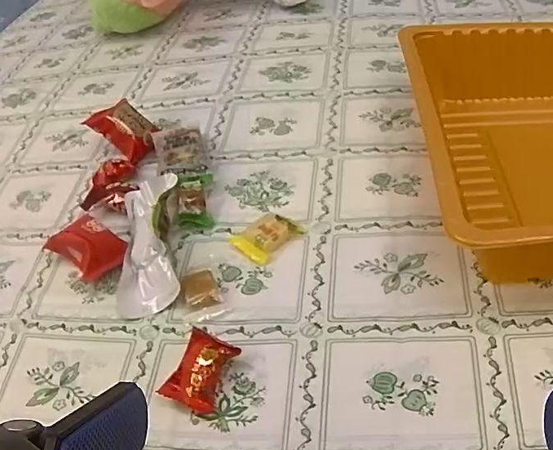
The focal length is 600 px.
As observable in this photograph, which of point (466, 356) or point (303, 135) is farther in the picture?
point (303, 135)

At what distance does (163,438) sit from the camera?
30.6cm

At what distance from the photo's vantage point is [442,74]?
495 mm

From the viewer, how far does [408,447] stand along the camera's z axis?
282 millimetres

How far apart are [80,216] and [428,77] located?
0.30 m

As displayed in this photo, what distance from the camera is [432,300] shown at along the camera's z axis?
0.35m

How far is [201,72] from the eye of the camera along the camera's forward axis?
1.970 feet

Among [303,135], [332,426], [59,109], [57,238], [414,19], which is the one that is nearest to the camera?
[332,426]

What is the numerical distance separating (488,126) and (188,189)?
0.794 ft

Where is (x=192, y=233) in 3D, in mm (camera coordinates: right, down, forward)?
(-58, 6, 424)

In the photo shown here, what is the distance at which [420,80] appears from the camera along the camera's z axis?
16.57 inches

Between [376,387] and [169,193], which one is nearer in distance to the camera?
[376,387]

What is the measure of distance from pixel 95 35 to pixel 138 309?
48.3 centimetres

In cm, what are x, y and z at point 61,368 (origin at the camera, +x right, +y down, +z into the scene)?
(-13.3, 8.6, 35.1)

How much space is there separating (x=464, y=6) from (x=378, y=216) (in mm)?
376

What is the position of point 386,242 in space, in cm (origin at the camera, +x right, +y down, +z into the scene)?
(7.0, 1.2, 39.1)

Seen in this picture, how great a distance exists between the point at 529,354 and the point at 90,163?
1.255 feet

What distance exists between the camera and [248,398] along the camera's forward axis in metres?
0.32

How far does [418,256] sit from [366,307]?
0.169ft

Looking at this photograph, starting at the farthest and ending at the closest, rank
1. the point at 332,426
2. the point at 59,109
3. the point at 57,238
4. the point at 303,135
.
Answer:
the point at 59,109, the point at 303,135, the point at 57,238, the point at 332,426

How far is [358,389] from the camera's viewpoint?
0.31 metres

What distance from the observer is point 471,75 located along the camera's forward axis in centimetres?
49.3

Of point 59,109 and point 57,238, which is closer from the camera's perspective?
point 57,238
